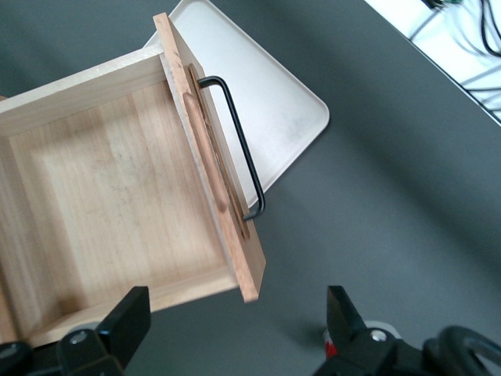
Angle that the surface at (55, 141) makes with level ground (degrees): 6
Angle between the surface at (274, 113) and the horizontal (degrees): 0
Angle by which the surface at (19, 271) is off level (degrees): 86
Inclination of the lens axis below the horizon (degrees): 82
